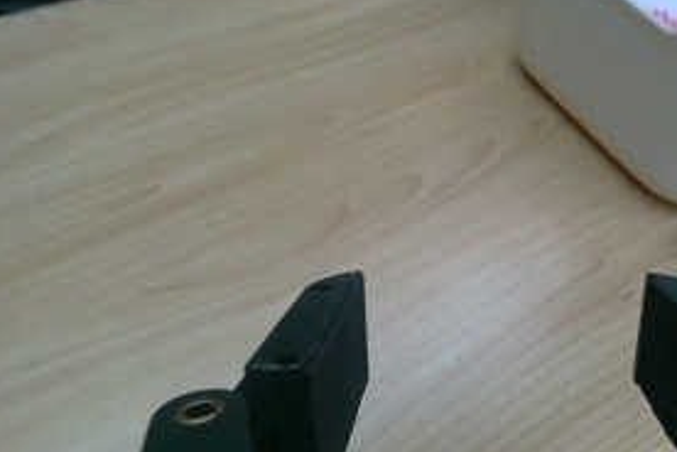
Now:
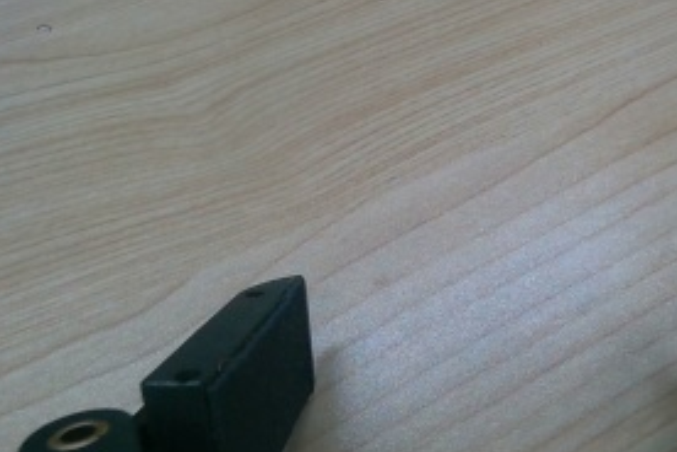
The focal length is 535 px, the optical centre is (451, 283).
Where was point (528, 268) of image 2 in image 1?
[495, 413]
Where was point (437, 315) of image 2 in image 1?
[450, 444]
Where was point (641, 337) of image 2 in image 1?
[554, 449]
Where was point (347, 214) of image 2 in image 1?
[395, 385]
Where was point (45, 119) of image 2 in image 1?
[205, 328]
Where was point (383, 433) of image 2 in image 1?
out of view
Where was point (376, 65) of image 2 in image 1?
[399, 281]
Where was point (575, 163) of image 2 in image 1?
[517, 345]
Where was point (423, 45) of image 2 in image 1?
[425, 265]
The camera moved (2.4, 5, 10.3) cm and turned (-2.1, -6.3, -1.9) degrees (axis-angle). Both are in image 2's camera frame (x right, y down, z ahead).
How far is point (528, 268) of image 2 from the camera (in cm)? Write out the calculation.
Match in image 1: (495, 413)
Lens distortion: small
Without the rotation = (495, 413) rotated by (2.1, 6.3, 1.9) degrees = (550, 397)
Disparity in y = 397 - 268 = 129 px
Pixels from centre = 397 - 283 = 114 px
Depth = (focal length × move down - pixels from centre × move ahead) / disparity = (535 × 5 - 114 × 10.3) / 129 = (2675 - 1174.2) / 129 = 1500.8 / 129 = 11.6 cm
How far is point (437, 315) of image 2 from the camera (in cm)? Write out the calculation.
Match in image 1: (450, 444)
Lens distortion: small
Without the rotation = (450, 444) rotated by (2.1, 6.3, 1.9) degrees = (504, 424)
Disparity in y = 424 - 315 = 109 px
Pixels from centre = 424 - 283 = 141 px
Depth = (focal length × move down - pixels from centre × move ahead) / disparity = (535 × 5 - 141 × 10.3) / 109 = (2675 - 1452.3) / 109 = 1222.7 / 109 = 11.2 cm
